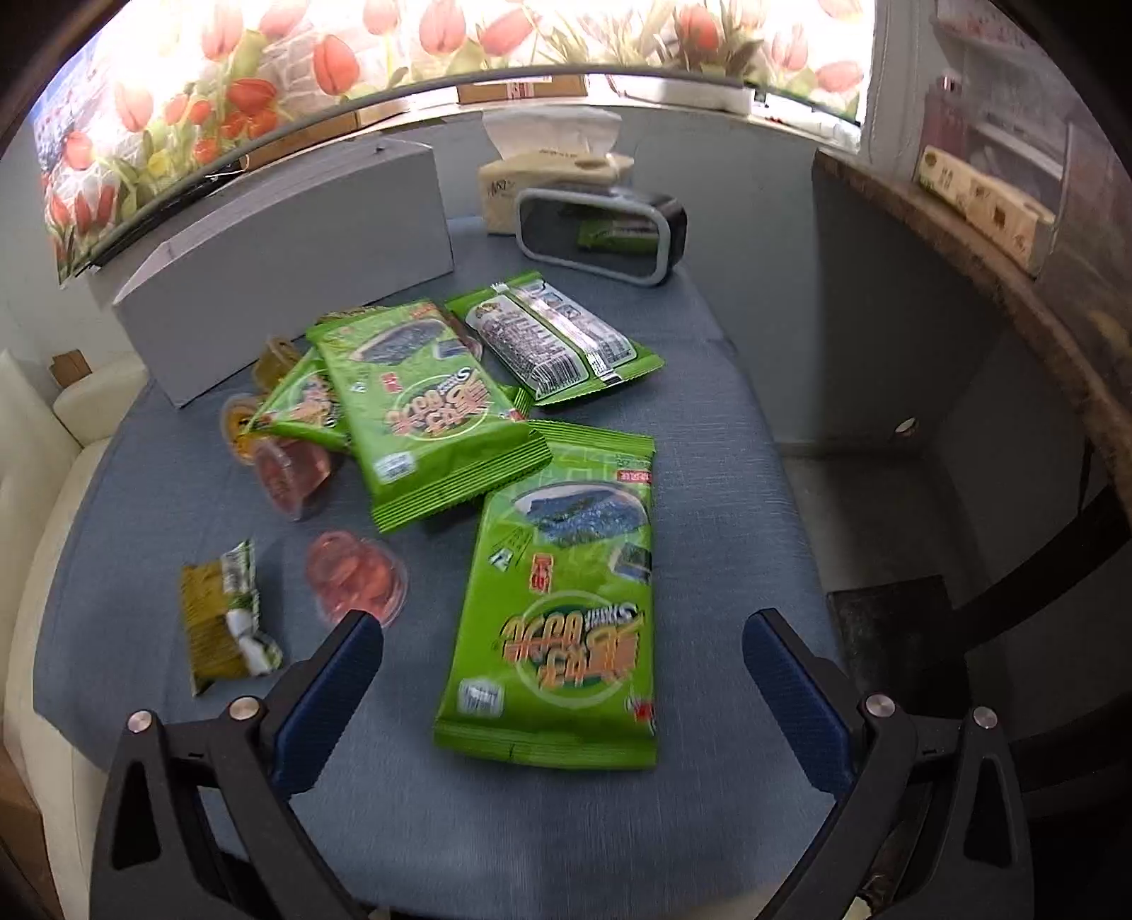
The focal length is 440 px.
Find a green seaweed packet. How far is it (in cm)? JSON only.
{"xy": [552, 662], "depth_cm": 14.4}
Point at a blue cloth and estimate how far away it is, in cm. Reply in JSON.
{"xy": [422, 829], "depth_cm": 12.1}
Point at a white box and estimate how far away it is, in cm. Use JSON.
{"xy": [344, 225], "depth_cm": 26.0}
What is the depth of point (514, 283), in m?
0.305
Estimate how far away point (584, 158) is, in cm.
31.8
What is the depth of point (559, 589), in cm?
15.9
